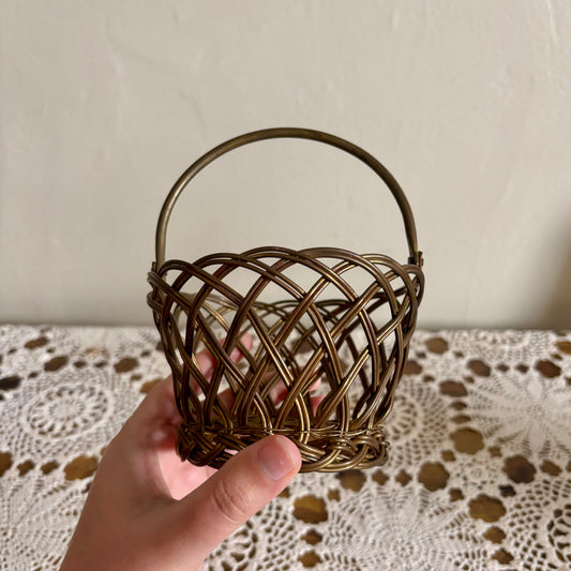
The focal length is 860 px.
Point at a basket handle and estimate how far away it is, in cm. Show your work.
Location: (301, 136)
Opposite edges: (177, 181), (397, 183)
Apparent size = sqrt((397 - 177)^2 + (183 - 181)^2) = 220 px
Real size: about 9.6 cm
Distance from the camera = focal length * real size / apparent size = 860 * 9.6 / 220 = 37.5 cm
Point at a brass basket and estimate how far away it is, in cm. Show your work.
Location: (286, 336)
Opposite edges: (299, 131), (302, 468)
Apparent size = sqrt((302 - 299)^2 + (468 - 131)^2) = 337 px
Real size: about 13.7 cm
Distance from the camera = focal length * real size / apparent size = 860 * 13.7 / 337 = 35.0 cm
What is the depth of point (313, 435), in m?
0.35
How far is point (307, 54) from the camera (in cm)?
48.3
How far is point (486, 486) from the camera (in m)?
0.45
